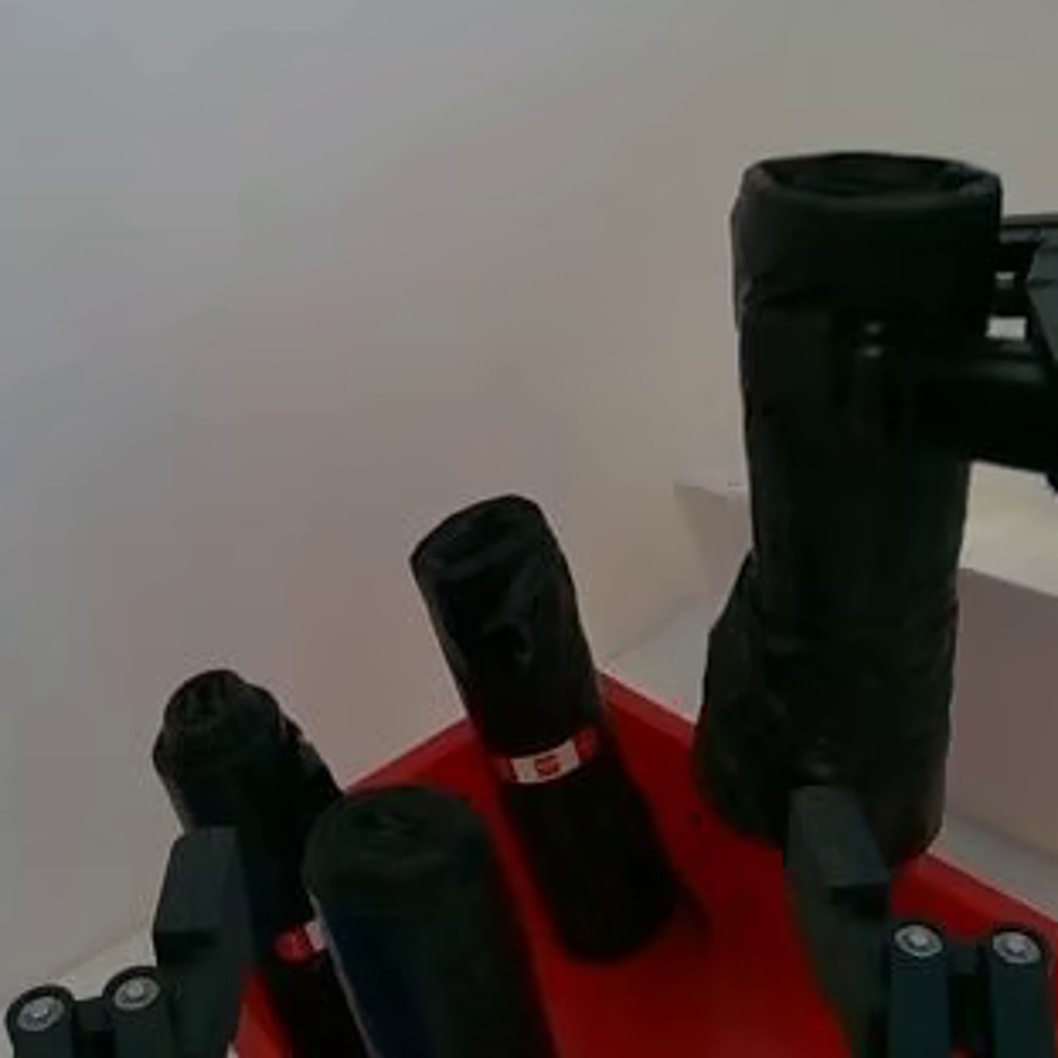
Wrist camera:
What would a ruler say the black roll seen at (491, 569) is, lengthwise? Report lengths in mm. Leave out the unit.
157

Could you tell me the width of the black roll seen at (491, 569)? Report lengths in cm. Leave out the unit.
4.0

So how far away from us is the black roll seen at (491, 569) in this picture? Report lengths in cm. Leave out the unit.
39.2

